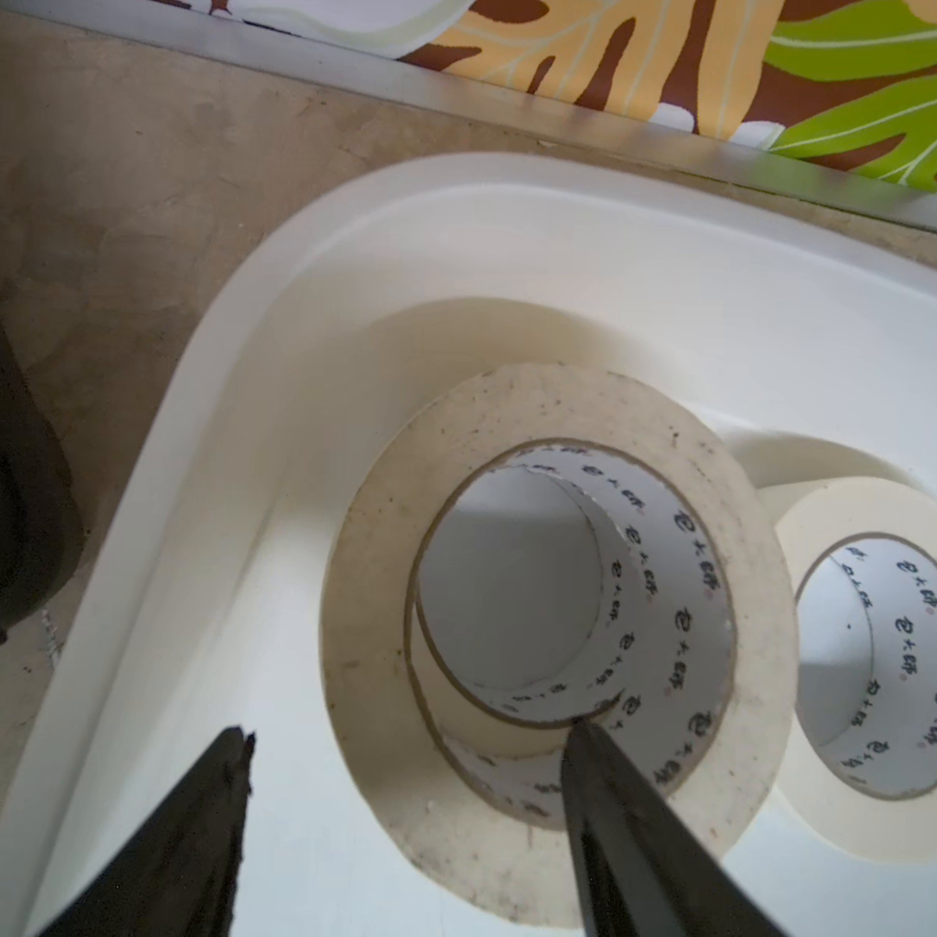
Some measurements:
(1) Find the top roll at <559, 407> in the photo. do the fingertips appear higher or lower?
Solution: lower
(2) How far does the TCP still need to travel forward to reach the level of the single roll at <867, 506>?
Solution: about 93mm
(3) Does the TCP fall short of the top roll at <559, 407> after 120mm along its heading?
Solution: no
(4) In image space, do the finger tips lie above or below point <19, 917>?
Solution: above
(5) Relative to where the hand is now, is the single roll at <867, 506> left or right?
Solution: right
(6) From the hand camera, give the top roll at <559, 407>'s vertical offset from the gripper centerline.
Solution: 42mm up
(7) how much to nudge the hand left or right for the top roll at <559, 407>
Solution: 34mm right
